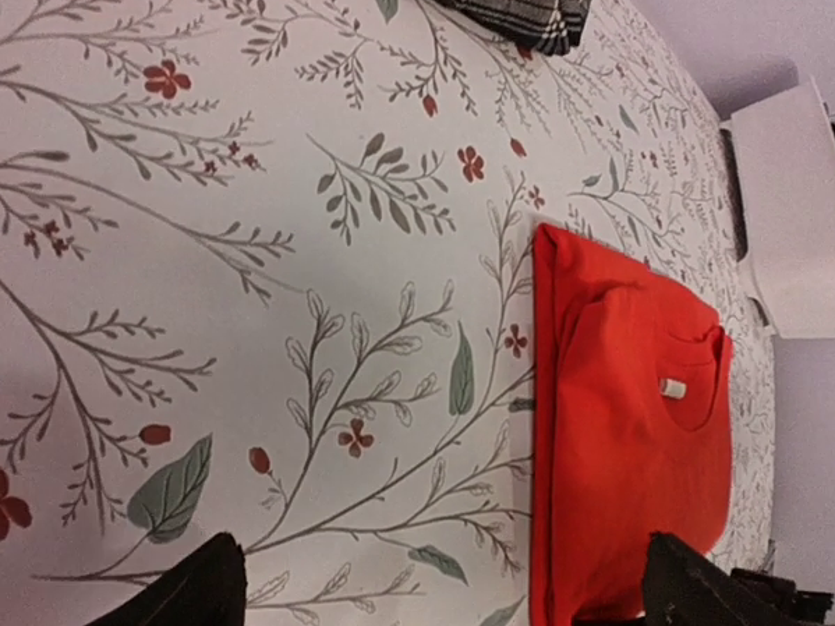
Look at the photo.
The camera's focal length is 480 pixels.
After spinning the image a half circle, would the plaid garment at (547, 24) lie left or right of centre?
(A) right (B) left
B
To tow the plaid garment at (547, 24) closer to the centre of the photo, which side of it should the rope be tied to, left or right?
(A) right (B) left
B
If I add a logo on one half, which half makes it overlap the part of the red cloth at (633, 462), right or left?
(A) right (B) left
A
